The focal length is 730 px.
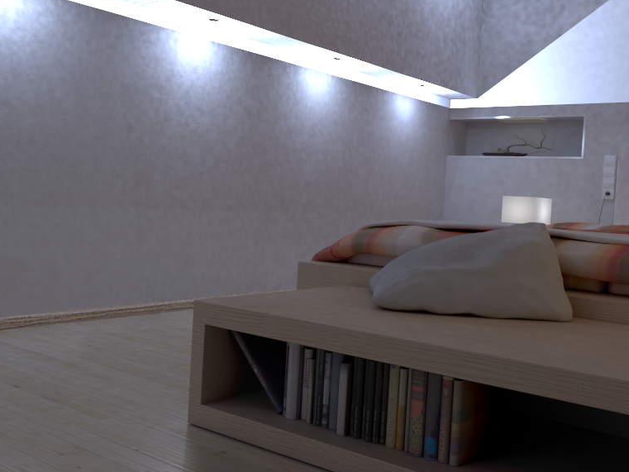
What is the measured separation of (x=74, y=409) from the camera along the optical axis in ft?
6.21

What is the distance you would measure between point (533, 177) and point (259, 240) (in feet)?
7.13

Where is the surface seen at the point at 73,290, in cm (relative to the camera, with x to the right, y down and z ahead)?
(-100, 23, 309)

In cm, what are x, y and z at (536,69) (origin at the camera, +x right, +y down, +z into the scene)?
(155, -116, 503)

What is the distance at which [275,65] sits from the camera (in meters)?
3.94

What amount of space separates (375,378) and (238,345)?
45 cm

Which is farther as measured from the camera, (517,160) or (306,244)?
(517,160)

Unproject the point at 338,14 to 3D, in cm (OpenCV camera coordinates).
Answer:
(13, -121, 397)

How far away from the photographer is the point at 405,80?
473cm

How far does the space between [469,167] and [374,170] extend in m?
0.98

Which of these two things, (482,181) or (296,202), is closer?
(296,202)

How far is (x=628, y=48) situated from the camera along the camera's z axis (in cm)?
464

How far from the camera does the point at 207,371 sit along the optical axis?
1.80 m

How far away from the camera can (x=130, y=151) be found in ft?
10.7

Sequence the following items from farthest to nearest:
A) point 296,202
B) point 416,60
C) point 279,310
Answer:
point 416,60
point 296,202
point 279,310

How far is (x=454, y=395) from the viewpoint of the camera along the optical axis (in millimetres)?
1449

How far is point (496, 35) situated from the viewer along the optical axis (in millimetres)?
5221

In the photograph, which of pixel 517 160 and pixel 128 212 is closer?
pixel 128 212

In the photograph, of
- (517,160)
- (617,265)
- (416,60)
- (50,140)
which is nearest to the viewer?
(617,265)

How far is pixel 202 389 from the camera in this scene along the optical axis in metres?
1.79

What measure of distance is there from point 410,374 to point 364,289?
0.70m

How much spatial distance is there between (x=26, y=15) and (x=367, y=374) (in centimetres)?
209

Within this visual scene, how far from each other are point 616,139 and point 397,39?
159 centimetres
